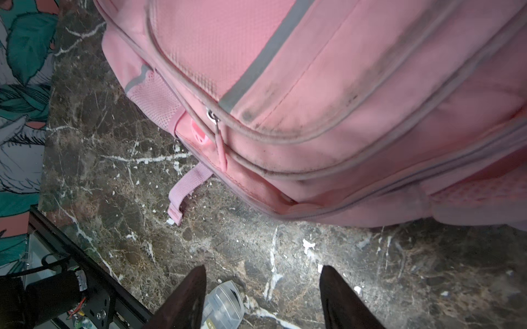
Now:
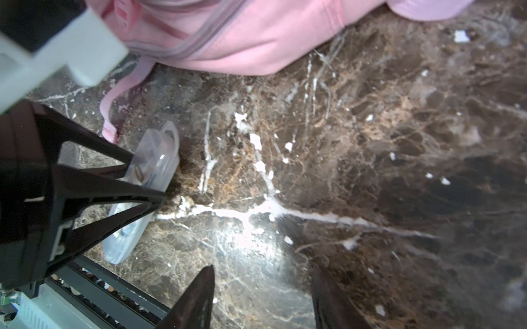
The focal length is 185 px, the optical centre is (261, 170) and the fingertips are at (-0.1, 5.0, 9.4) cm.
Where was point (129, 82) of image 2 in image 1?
[196, 176]
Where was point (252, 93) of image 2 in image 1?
[322, 227]
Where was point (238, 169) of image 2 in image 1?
[304, 291]
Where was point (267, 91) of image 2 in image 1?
[338, 230]
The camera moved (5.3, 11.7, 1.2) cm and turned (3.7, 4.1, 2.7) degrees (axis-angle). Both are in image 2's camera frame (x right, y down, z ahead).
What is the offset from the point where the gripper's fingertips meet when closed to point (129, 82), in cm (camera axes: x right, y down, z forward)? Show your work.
Match in image 1: (196, 176)
Lens distortion: small
With the camera's turn undone = (196, 176) rotated by (-3.7, -4.1, -2.7) degrees = (181, 192)
Parallax in y = 192 - 82 = 110 px
Pixels from centre = 192 - 170 = 22 px
Depth = (focal length * move down - pixels from centre * move ahead) / parallax = (185 * 11.7 - 22 * 1.2) / 110 = (2164.5 - 26.4) / 110 = 2138.1 / 110 = 19.4 cm
Right of the camera ≈ -13.9 cm
Down from the camera ≈ -8.7 cm
Offset = (right, down, depth) - fingertips = (-13.9, -8.7, 19.4) - (-0.1, 5.0, 9.4) = (-13.8, -13.7, 10.0) cm
Is that point where the fingertips would close? no
